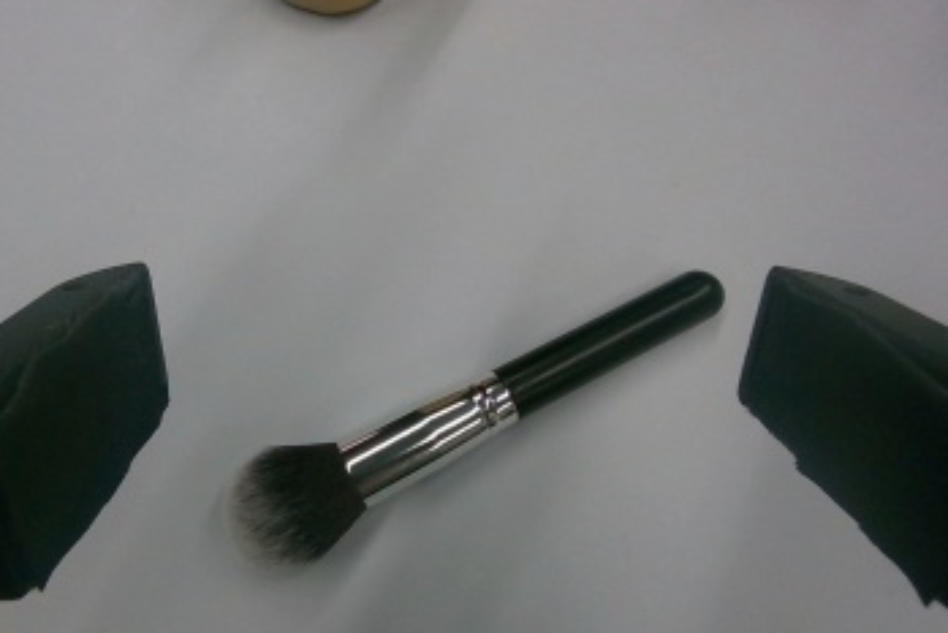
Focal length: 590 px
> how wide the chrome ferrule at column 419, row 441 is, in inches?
About 0.7 inches.
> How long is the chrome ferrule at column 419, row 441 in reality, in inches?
About 2.0 inches.
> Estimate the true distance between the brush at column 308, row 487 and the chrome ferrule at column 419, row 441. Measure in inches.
About 1.3 inches.
